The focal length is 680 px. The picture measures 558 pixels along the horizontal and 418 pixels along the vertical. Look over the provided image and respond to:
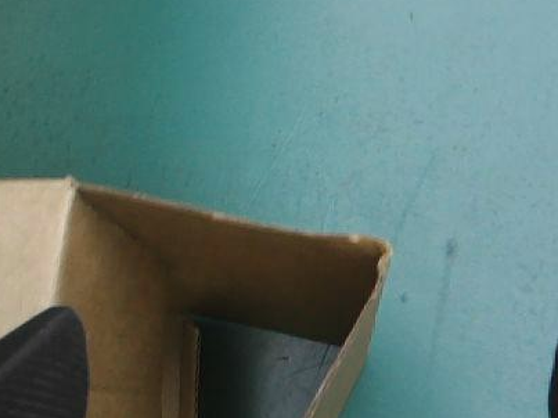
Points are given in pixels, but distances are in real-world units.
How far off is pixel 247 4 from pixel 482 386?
267mm

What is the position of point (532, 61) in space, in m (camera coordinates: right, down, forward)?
(0.151, -0.088, 0.400)

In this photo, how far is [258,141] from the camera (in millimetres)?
410

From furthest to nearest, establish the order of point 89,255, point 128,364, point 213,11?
1. point 213,11
2. point 128,364
3. point 89,255

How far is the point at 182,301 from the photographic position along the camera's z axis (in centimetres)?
35.9

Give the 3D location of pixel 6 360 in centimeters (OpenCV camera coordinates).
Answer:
(-3.8, 2.1, 10.0)

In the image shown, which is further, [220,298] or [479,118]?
[479,118]

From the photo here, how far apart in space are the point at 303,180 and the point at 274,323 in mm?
89

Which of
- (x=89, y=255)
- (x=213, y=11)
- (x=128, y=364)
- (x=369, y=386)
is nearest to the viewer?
(x=89, y=255)

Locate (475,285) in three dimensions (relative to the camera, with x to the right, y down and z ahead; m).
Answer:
(0.108, 0.042, 0.374)

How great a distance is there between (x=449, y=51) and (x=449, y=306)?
0.502 ft

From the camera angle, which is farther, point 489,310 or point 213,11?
point 213,11

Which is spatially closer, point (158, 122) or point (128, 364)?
point (128, 364)

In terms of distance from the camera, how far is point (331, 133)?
40.5 cm

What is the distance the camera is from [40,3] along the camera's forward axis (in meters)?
0.449

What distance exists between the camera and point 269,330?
37.9 cm

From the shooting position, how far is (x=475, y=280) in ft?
1.229

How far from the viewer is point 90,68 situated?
1.425ft

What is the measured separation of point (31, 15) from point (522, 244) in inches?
13.23

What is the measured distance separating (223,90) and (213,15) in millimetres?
52

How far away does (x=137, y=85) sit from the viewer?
0.428 metres

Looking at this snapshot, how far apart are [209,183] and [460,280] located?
155 millimetres

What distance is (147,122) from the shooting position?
42.2 centimetres
